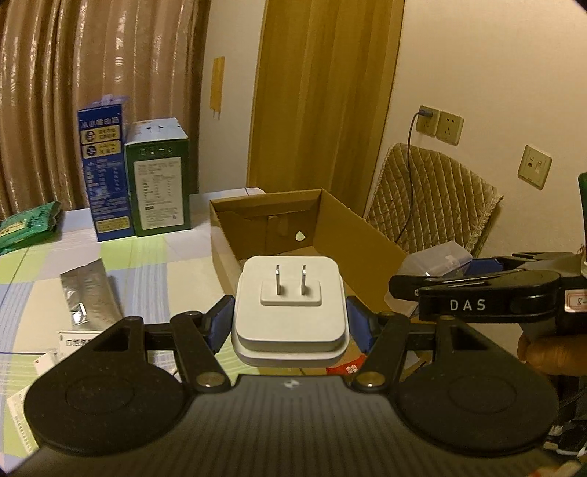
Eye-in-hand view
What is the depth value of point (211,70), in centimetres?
101 cm
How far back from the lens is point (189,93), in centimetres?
120 cm
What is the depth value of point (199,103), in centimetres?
126 cm
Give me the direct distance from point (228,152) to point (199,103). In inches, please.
24 in
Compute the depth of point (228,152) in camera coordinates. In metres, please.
0.89 m
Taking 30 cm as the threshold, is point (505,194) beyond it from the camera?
yep
